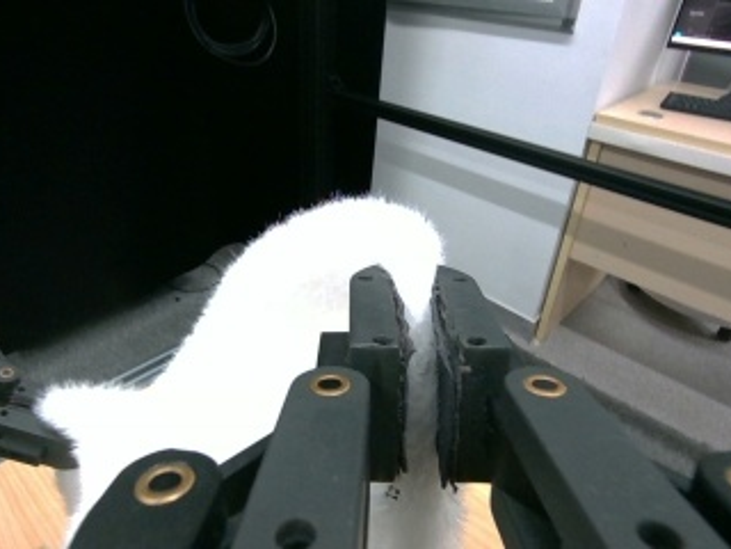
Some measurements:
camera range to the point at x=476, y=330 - 0.08 meters.
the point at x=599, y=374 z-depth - 1.48 meters.
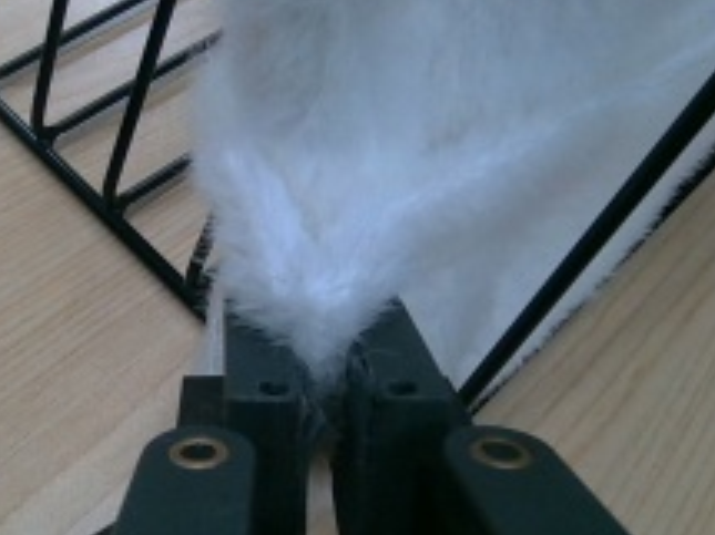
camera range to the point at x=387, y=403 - 0.08 meters.
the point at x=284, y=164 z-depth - 0.10 meters.
